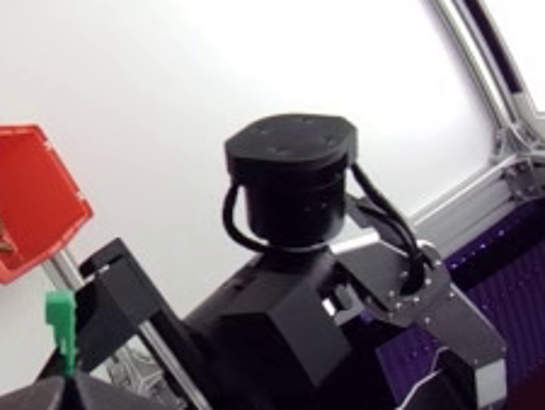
Compute the depth of the spot at pixel <27, 52> in camera coordinates. Report lengths in m. Answer: 0.758 metres
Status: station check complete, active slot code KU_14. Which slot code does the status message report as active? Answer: KU_14
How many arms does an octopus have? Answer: An octopus has eight arms.
Which has the lower depth value, the spot at pixel <509, 263> or the spot at pixel <156, 32>? Answer: the spot at pixel <156, 32>
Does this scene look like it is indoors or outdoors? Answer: Indoors
Now find how far the spot at pixel <519, 408> is from the spot at pixel <156, 32>. Report lengths in m. Answer: 2.355 metres
Camera-to-red box at <13, 200> range in m? Answer: 0.650 metres
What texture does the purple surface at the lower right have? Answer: Ribbed, with parallel lines
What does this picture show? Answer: Black and silver robotic equipment stands in front of a white backdrop, with part of a red bin on the left and a metal frame on the right.
